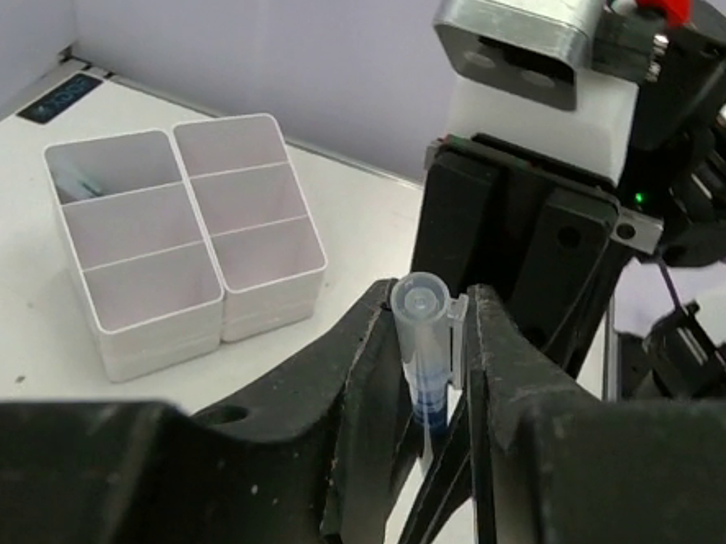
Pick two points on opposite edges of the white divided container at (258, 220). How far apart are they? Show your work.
True size ~ 19.4 cm
Opposite edges: (231, 119), (281, 326)
Size in the image = sqrt((281 - 231)**2 + (326 - 119)**2) = 213 px
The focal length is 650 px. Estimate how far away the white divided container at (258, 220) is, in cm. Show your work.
Depth = focal length * true size / size in the image = 650 * 19.4 / 213 = 59.2 cm
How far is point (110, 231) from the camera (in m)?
0.525
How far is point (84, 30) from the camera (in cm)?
82.0
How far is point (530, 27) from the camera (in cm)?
16.5
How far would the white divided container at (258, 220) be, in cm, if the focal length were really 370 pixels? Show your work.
Depth = focal length * true size / size in the image = 370 * 19.4 / 213 = 33.7 cm
